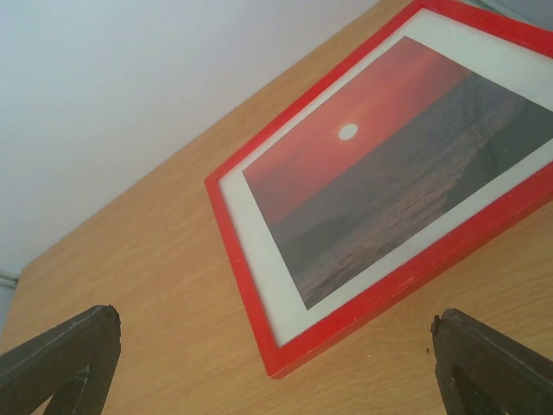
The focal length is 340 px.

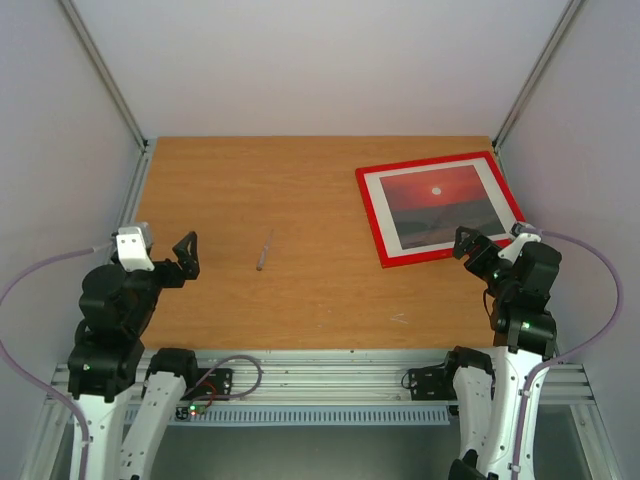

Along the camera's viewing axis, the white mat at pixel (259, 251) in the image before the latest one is 0.433 meters out.
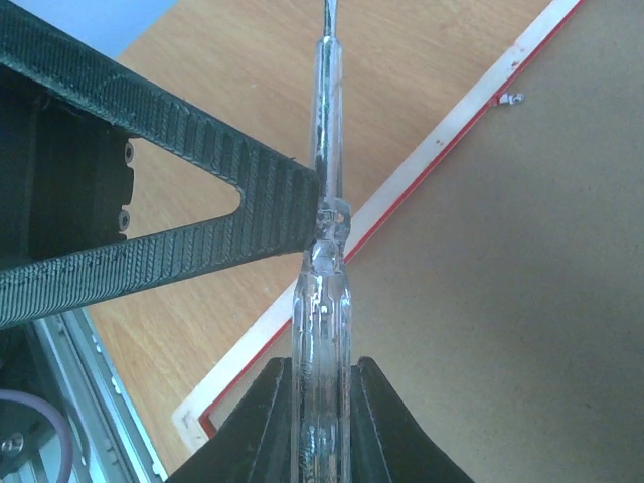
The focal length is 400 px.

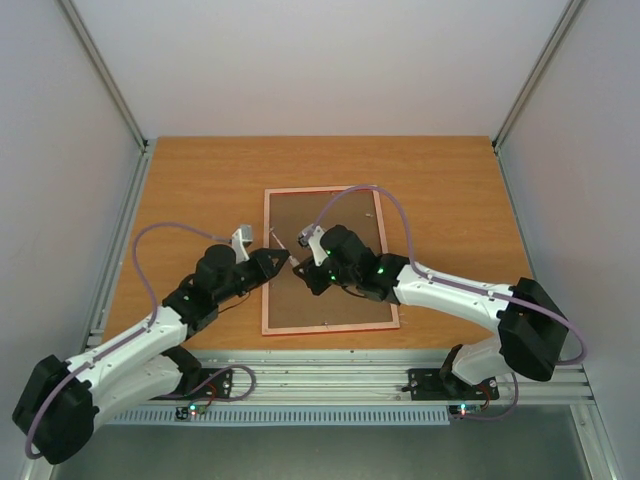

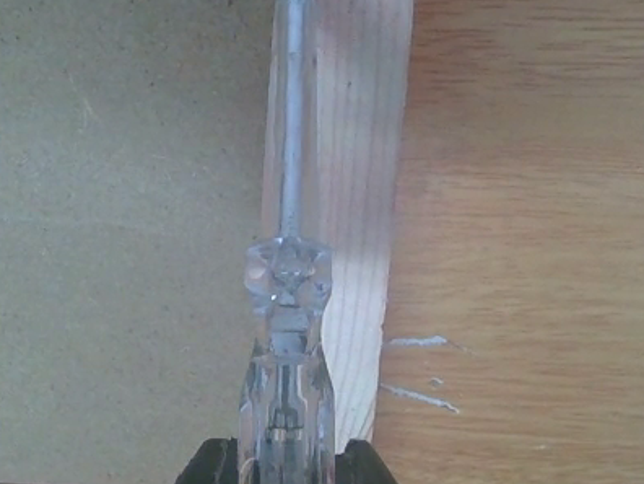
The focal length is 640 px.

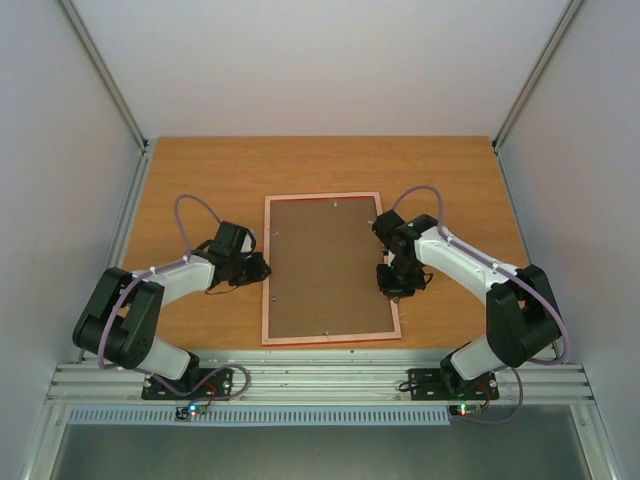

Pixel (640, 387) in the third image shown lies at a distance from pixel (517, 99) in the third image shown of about 0.181 meters.
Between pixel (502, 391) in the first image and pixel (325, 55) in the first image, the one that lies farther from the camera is pixel (325, 55) in the first image.
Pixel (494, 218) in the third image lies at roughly 0.234 meters from the camera.
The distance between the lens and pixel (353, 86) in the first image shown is 0.482 meters.
